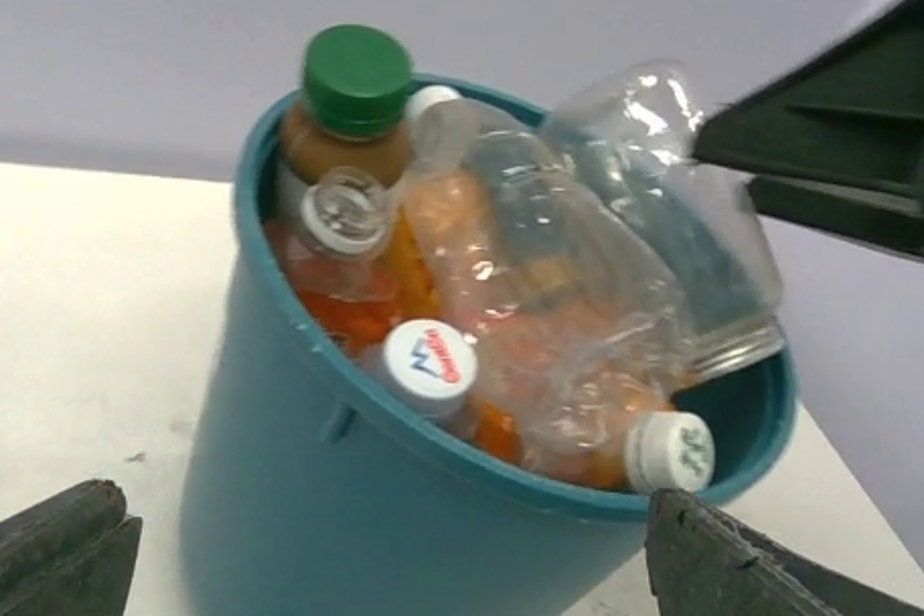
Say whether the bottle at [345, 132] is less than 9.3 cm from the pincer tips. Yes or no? No
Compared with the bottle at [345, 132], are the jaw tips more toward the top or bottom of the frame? The jaw tips are nearer the bottom of the frame than the bottle at [345, 132].
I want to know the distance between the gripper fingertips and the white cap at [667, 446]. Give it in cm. Measured at the fingertips, my distance to the white cap at [667, 446] is 17.2 cm.
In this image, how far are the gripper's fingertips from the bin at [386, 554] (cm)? The gap from the gripper tips to the bin at [386, 554] is around 17.6 cm.
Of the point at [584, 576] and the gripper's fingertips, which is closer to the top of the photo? The gripper's fingertips are closer to the top edge than the point at [584, 576].
